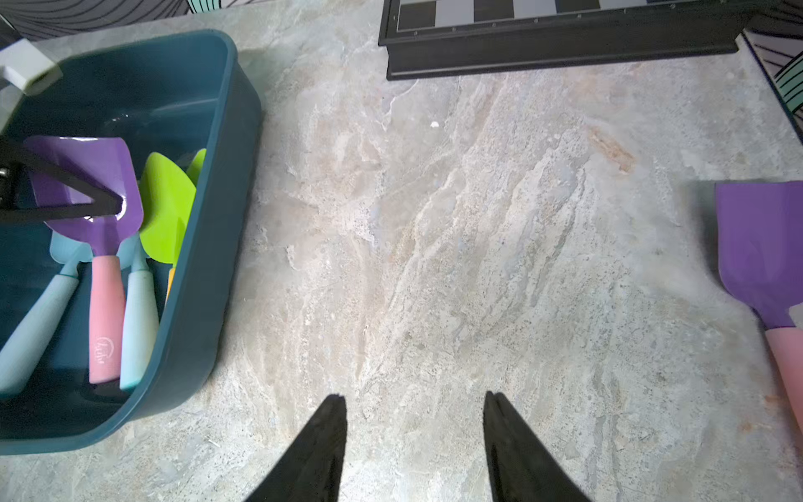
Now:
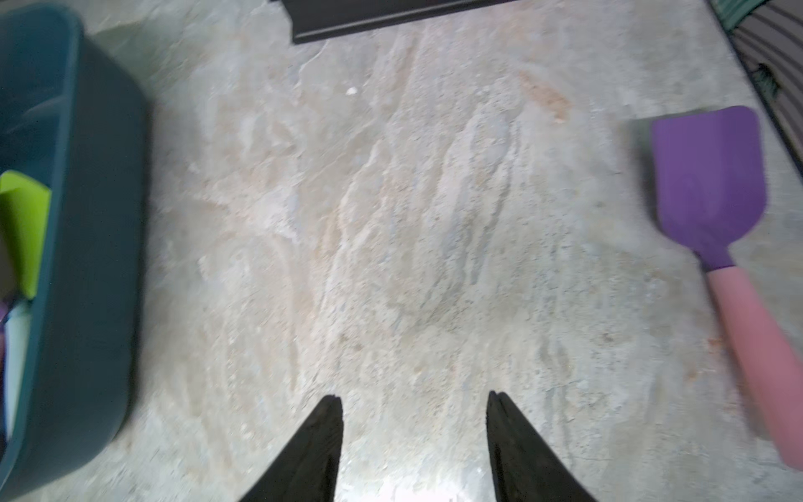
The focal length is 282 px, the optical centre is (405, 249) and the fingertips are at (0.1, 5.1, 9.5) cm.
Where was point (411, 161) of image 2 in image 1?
[483, 190]
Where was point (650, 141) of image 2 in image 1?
[713, 202]
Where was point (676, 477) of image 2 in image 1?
out of view
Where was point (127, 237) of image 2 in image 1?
[235, 220]
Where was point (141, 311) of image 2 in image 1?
[234, 284]
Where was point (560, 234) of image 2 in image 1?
[618, 273]
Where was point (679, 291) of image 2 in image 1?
[736, 344]
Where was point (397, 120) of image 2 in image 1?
[473, 154]
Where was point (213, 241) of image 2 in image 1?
[301, 234]
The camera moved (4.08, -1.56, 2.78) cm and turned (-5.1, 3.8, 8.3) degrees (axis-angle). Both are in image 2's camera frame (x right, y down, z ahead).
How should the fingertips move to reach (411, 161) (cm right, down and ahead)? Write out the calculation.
Match in image 1: (483, 190)
Lens distortion: small
With the camera's turn undone = (483, 190) rotated by (5.1, -3.8, -8.3) degrees = (454, 155)
Shift in x = 454 - 411 = 43 px
Pixels from centre = 454 - 405 = 49 px
Depth = (focal length * move right - pixels from centre * move ahead) / shift = (282 * 4.08 - 49 * 2.78) / 43 = (1150.56 - 136.22) / 43 = 1014.34 / 43 = 23.6 cm
Right of the camera ~ 0.4 cm
Down from the camera ~ -6.8 cm
Offset = (right, down, depth) - fingertips = (0.4, -6.8, 23.6) - (0.1, 5.1, 9.5) = (0.3, -11.9, 14.1) cm
Is that point where the fingertips would close? no
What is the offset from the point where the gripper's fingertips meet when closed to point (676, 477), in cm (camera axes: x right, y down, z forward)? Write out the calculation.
Match in image 1: out of view, so can't triangulate
Depth by eye ~ 17.4 cm
Right of the camera ~ 16.8 cm
Down from the camera ~ 13.2 cm
Offset = (right, down, depth) - fingertips = (16.8, 13.2, 17.4) - (0.1, 5.1, 9.5) = (16.7, 8.1, 7.9) cm
Is that point where the fingertips would close? no
